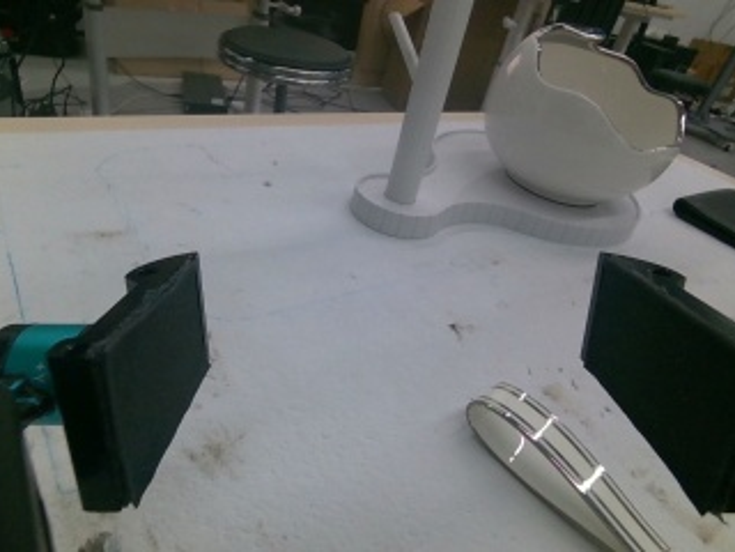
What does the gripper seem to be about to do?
Possibly pick up the silver-striped white object

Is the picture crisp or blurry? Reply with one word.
Blurry

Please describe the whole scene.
Two dark gripper fingers are open above a scuffed white tabletop, with a white and silver striped object lying near the right finger. Farther back, a white bowl with a wavy silver rim sits on a grey base with an upright post, and a dark object lies at the right edge. Beyond the table are a round black stool, cables and other clutter on the floor.

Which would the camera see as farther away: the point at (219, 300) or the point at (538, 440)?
point at (219, 300)

